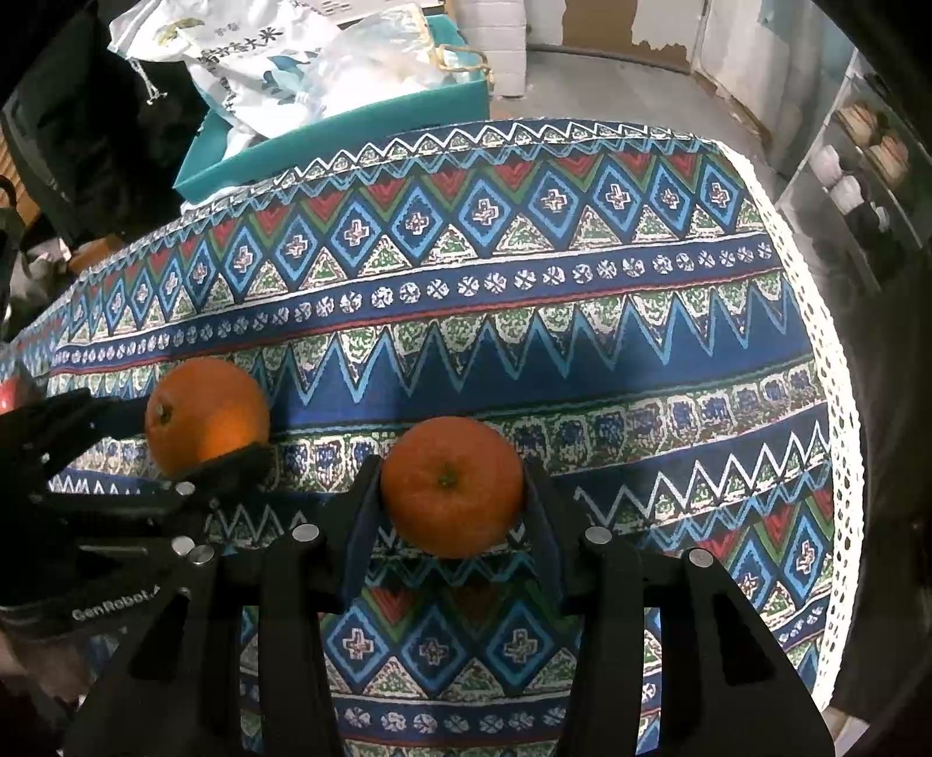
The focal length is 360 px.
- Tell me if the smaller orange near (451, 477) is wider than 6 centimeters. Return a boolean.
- false
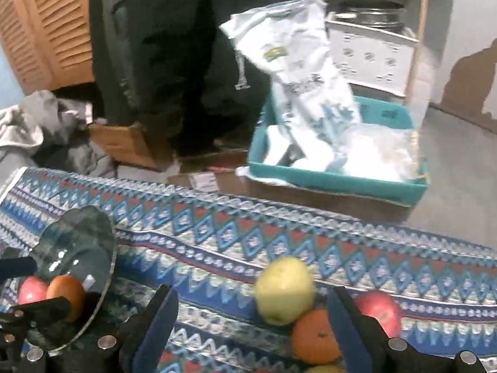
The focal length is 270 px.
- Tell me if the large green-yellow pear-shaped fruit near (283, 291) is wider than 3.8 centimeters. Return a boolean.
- true
